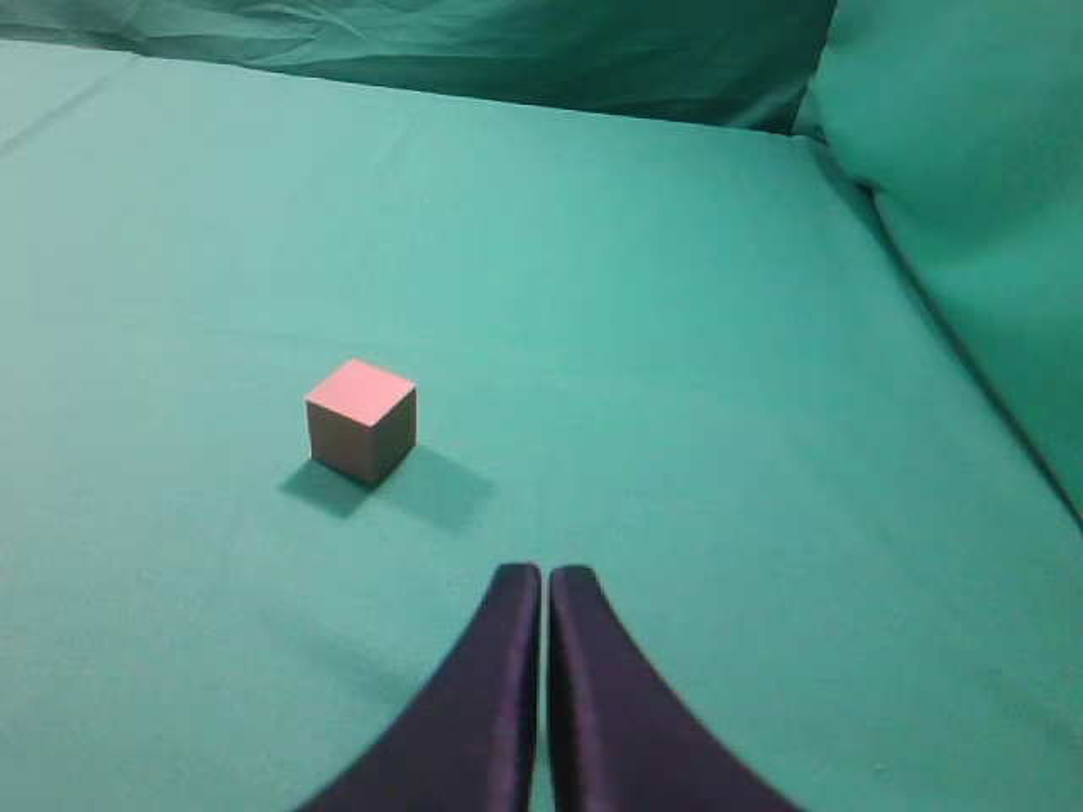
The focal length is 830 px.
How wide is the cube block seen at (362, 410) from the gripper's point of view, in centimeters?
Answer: Roughly 4.6 cm.
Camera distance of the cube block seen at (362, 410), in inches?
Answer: Roughly 11.7 in.
